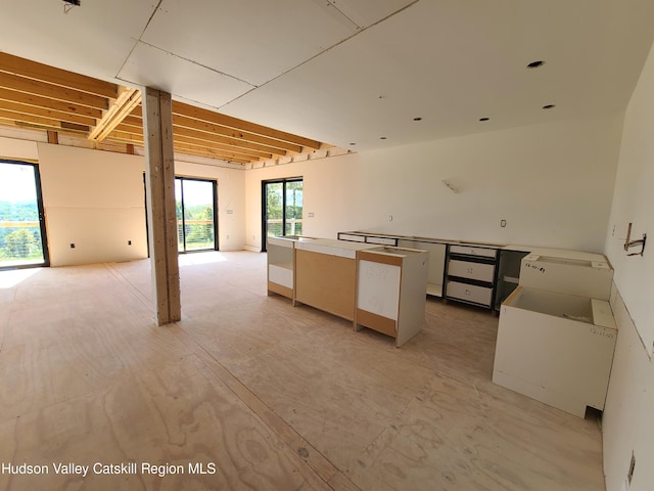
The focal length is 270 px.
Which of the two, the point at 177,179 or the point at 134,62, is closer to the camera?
the point at 134,62

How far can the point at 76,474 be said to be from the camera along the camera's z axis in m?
1.35

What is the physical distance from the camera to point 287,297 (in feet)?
12.6

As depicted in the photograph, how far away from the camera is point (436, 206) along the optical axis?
15.1 feet

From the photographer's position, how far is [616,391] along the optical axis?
1.49 meters

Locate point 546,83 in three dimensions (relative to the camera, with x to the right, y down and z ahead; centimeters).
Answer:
(201, -148, 244)

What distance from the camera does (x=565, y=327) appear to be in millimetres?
1851

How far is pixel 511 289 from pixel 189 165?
26.1 ft

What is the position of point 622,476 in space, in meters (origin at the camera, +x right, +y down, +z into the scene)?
(1.25, 0.97, 1.12)

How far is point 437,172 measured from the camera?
4.54 meters

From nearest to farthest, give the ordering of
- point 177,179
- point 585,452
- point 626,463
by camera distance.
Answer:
point 626,463, point 585,452, point 177,179

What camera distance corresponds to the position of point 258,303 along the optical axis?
12.5ft

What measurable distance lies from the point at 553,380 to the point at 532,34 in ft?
7.84

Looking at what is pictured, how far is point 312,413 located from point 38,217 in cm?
721

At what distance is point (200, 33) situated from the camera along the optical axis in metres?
1.90

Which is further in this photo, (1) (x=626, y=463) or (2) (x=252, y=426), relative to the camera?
(2) (x=252, y=426)

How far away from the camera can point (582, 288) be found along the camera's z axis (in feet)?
7.86

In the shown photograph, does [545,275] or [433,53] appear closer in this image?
[433,53]

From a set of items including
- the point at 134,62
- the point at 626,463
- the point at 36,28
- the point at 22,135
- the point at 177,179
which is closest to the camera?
the point at 626,463

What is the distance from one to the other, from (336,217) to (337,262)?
3150 millimetres

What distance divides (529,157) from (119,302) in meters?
6.08

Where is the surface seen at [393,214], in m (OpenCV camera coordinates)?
(1.30, -0.60, 5.16)

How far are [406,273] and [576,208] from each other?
2.67 m
